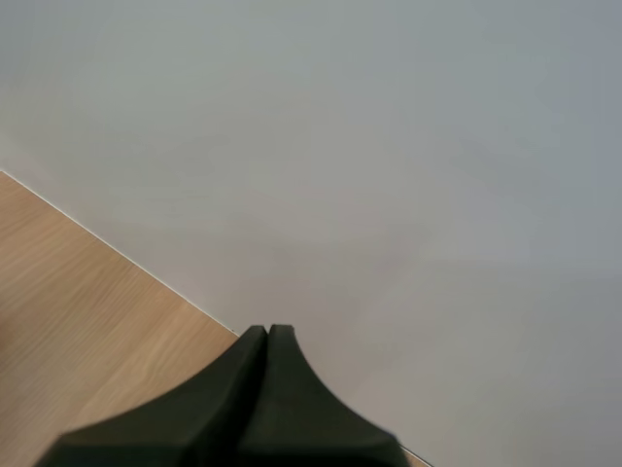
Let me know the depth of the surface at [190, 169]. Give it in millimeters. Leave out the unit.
249
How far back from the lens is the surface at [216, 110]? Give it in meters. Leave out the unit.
0.202
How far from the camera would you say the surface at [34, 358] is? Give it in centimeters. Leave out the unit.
34.9
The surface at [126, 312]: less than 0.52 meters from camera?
Yes.
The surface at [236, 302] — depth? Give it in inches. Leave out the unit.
14.1
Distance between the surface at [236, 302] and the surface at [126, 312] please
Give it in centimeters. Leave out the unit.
13.1
